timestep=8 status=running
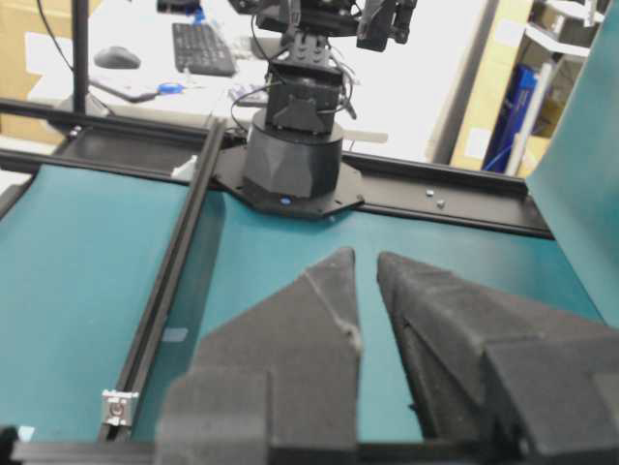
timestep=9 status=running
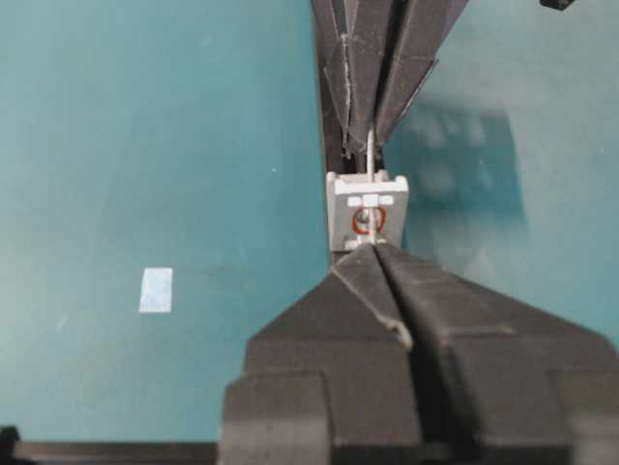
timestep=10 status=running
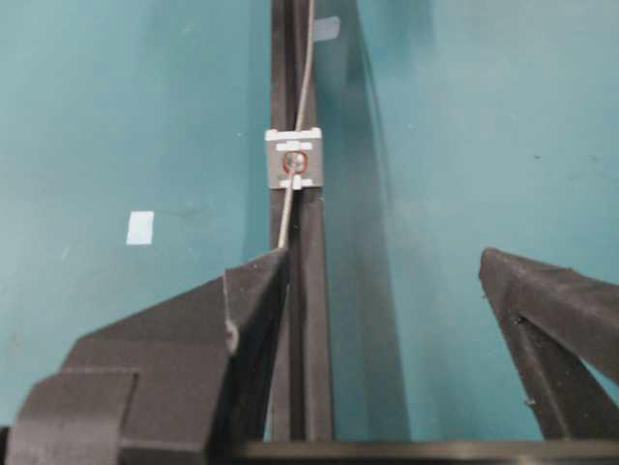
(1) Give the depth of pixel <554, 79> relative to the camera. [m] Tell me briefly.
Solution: Looks like 0.319 m.
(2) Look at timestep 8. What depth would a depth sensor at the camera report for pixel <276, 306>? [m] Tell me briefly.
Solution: Somewhere near 0.098 m.
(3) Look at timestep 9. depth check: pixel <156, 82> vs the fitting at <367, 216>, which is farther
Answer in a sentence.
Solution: Pixel <156, 82> is the more distant one.
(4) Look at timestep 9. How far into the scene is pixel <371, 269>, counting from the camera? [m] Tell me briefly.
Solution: 0.124 m or so.
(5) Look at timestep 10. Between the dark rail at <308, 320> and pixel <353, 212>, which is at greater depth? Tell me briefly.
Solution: Farther: pixel <353, 212>
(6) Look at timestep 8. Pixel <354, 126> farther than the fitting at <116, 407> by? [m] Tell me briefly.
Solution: About 0.921 m further away.
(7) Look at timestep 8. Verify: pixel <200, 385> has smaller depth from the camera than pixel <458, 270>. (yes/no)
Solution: yes
